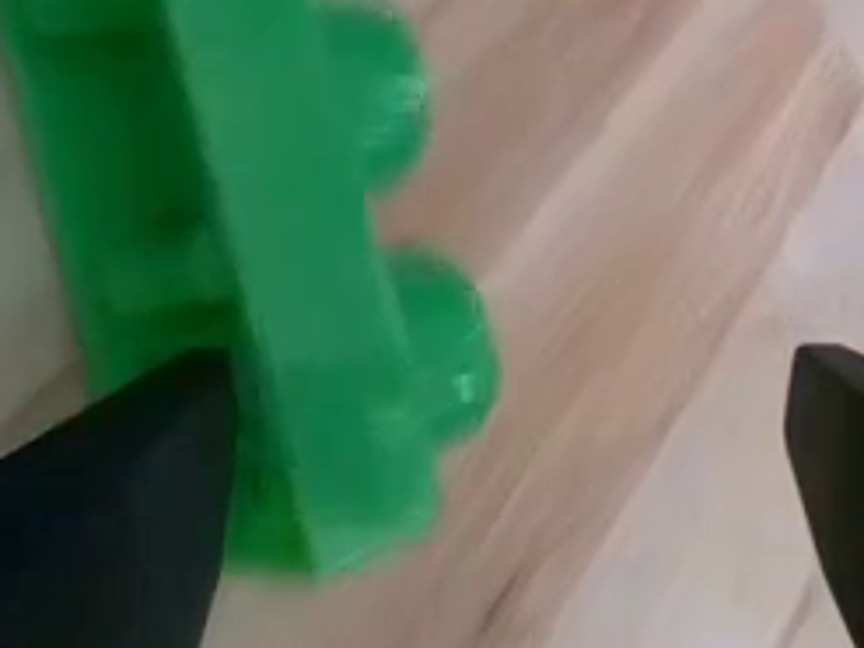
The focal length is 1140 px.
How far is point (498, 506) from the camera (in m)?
0.160
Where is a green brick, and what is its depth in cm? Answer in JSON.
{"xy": [218, 92], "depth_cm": 10.6}
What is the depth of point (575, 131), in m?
0.181
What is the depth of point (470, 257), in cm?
16.4
